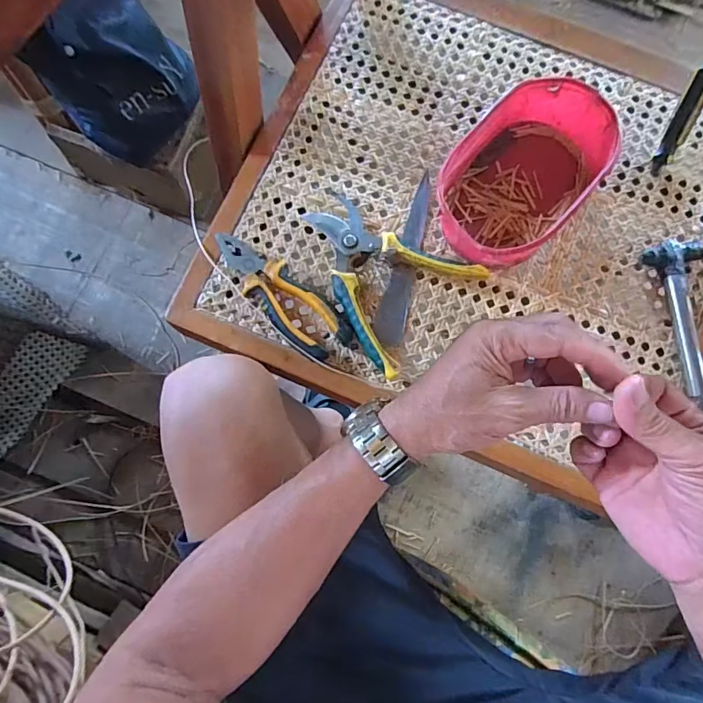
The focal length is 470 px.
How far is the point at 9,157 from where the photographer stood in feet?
3.35

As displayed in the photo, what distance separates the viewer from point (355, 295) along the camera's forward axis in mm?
445

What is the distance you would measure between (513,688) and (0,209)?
118.1 centimetres

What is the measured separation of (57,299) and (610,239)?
3.180ft

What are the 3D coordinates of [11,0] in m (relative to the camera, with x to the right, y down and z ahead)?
(-0.165, -0.171, 0.254)

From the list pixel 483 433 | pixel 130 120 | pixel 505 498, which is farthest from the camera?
pixel 505 498

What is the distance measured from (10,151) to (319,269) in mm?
911

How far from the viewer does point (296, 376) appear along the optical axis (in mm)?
445

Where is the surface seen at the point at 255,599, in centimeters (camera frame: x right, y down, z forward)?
(-5.9, 15.5, 29.2)

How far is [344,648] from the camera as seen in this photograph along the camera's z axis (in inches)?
13.94

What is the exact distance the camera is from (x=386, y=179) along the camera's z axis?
490mm

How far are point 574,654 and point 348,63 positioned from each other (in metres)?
0.97

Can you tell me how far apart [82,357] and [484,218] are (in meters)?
0.81

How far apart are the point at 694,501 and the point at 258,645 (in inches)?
11.00

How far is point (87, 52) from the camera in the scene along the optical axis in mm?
651

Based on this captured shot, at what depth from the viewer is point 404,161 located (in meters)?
0.49

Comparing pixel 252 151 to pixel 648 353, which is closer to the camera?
pixel 648 353

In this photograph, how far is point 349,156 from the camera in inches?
19.60

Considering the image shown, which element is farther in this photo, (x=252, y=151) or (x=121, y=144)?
(x=121, y=144)

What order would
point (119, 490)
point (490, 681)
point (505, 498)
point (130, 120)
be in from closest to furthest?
point (490, 681)
point (130, 120)
point (505, 498)
point (119, 490)

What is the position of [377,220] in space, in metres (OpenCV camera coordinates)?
(0.029, -0.130, 0.479)

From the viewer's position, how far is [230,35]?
417 millimetres
